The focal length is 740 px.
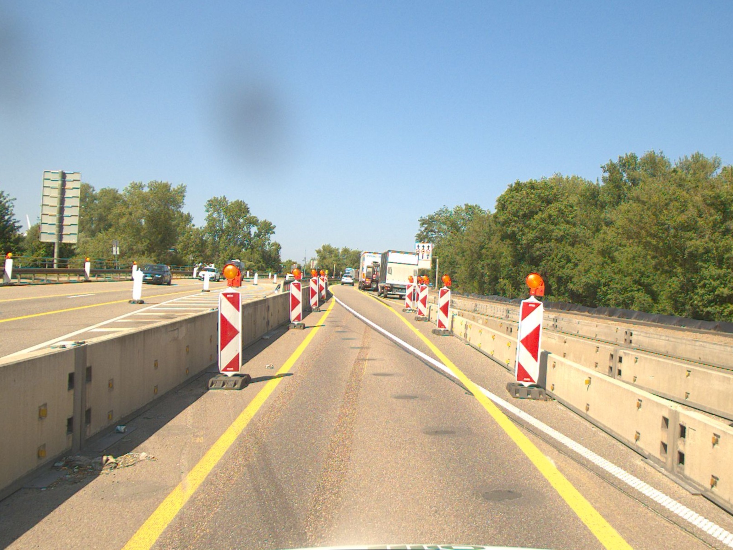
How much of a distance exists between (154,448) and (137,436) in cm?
61

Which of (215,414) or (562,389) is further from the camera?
(562,389)

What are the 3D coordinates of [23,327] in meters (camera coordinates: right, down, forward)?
(-7.70, 1.13, 16.83)

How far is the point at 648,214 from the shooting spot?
38021mm

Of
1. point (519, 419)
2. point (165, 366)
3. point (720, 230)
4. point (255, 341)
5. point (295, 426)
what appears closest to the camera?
point (295, 426)

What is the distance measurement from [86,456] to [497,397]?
16.2 feet

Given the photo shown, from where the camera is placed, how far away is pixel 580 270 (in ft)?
160

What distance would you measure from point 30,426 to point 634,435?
5.10 metres

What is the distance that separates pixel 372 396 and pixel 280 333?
9.48m

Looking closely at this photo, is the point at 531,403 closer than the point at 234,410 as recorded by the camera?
No

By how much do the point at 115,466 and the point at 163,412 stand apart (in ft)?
8.03

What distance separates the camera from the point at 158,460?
6.01 metres

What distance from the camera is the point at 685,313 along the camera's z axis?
37.9 m

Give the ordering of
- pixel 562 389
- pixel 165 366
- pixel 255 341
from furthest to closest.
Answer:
pixel 255 341 → pixel 562 389 → pixel 165 366

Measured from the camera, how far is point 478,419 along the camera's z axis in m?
7.70

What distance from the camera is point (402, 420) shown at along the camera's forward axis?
764cm

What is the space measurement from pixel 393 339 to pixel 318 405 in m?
8.27

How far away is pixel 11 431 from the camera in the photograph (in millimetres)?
4972

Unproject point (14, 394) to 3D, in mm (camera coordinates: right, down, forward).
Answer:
(-2321, 749, 4946)

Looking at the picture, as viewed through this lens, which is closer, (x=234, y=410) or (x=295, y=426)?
(x=295, y=426)

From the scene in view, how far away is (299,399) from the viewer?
880 centimetres

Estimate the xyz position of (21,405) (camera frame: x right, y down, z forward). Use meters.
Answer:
(-2.32, 0.84, 5.05)

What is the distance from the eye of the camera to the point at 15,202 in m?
53.3
